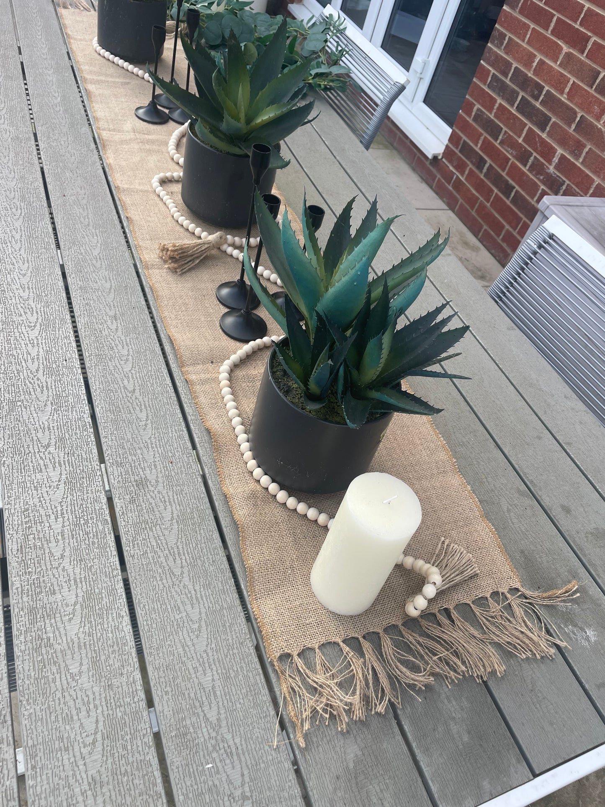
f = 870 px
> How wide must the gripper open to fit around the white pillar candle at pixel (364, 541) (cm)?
The white pillar candle at pixel (364, 541) has a width of 6.3 centimeters.
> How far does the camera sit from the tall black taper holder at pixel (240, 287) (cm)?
The tall black taper holder at pixel (240, 287) lies at roughly 112.0 centimeters from the camera.
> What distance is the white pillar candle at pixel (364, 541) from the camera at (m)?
The distance between the lens and the white pillar candle at pixel (364, 541) is 0.749 meters.
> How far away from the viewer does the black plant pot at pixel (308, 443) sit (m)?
The black plant pot at pixel (308, 443) lies at roughly 0.848 meters from the camera.
